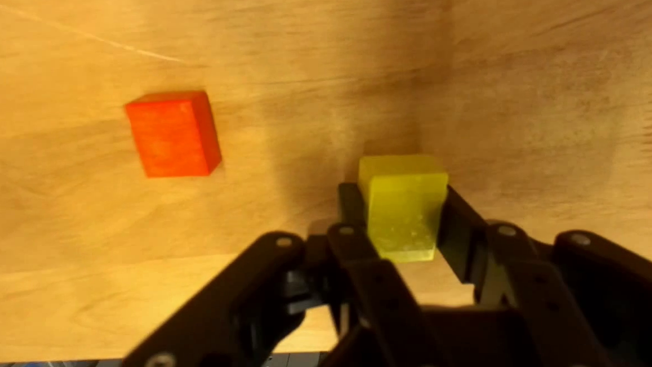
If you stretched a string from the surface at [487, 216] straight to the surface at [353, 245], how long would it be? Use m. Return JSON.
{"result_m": 0.097}
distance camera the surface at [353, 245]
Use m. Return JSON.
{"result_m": 0.117}
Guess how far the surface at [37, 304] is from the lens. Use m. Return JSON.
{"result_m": 0.245}
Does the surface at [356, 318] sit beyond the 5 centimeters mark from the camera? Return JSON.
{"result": true}
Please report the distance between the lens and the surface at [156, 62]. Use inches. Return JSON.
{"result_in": 6.9}
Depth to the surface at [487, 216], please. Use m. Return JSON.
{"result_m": 0.188}
